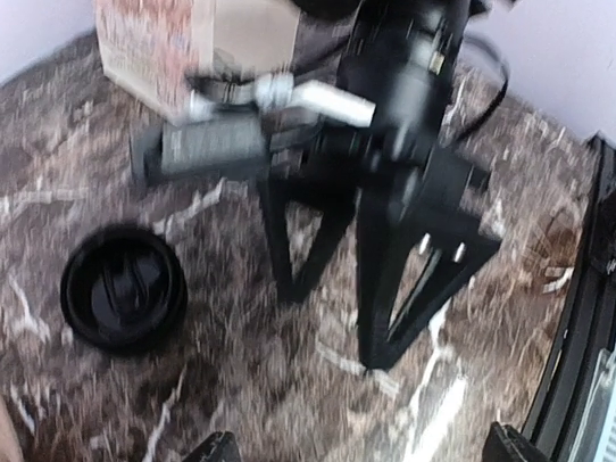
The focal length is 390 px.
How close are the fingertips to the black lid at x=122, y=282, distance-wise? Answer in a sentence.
I estimate 21.8 cm.
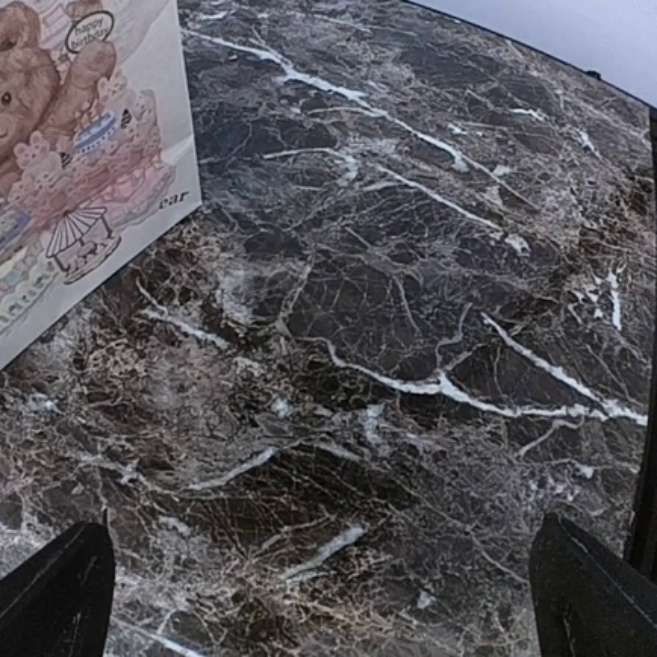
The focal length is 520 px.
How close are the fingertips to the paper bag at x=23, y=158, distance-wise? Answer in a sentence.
I estimate 15.5 cm.
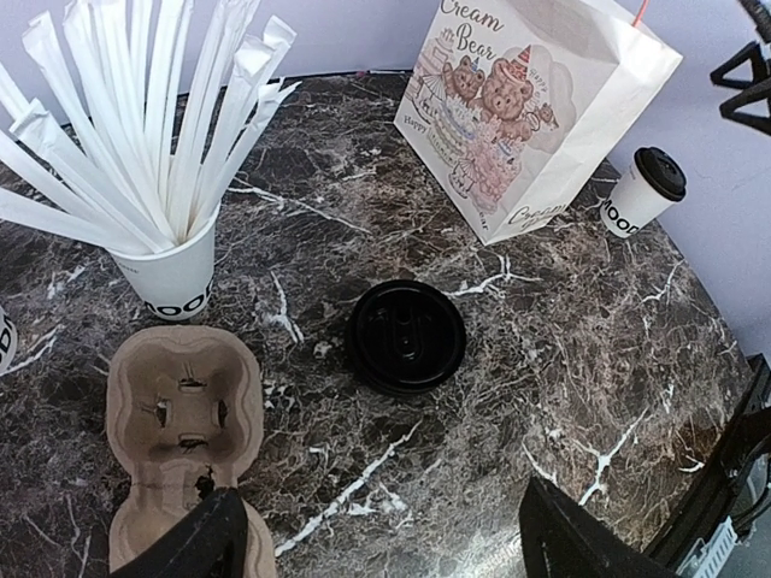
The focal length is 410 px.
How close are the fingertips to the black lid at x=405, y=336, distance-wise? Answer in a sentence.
I estimate 23.0 cm.
